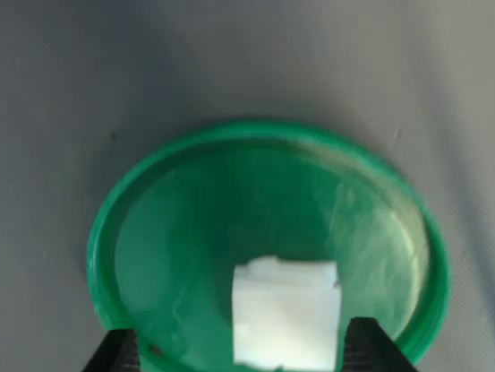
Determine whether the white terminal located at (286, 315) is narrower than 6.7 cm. yep
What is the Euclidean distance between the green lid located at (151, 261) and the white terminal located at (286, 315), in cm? 3.8 cm
